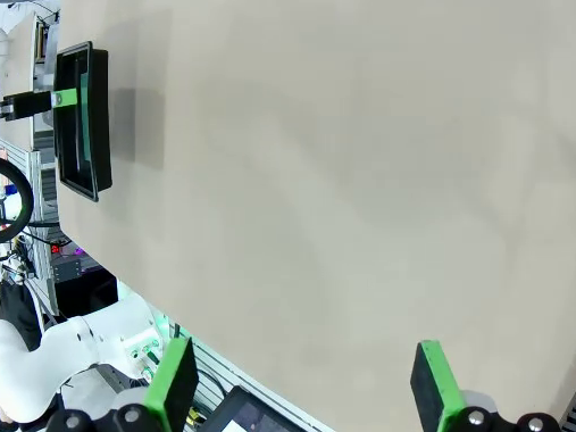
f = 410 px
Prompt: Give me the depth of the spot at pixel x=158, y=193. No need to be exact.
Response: 49 centimeters.

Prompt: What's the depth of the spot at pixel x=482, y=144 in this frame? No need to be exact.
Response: 23 centimeters.

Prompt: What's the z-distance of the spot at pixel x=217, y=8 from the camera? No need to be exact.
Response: 37 centimeters.

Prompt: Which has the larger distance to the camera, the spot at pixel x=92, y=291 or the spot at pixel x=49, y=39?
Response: The spot at pixel x=92, y=291.

